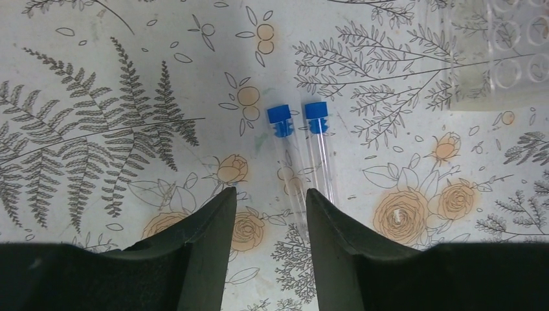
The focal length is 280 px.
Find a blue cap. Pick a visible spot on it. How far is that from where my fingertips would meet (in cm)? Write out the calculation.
Where the fingertips would meet: pixel (271, 193), depth ≈ 14.9 cm
Blue cap: pixel (315, 108), depth ≈ 15.6 cm
Ahead = object depth − fingertip depth = 15.6 − 14.9 = 0.7 cm
Right of the fingertips ≈ 2.4 cm
Down from the fingertips ≈ -4.7 cm
Straight-line distance = √(ahead² + right² + down²) = √(0.7² + 2.4² + (-4.7)²) = 5.3 cm
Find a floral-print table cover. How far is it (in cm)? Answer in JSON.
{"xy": [145, 80], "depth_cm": 15.2}
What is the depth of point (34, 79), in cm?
14.5
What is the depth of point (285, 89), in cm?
16.3
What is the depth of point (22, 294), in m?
0.03
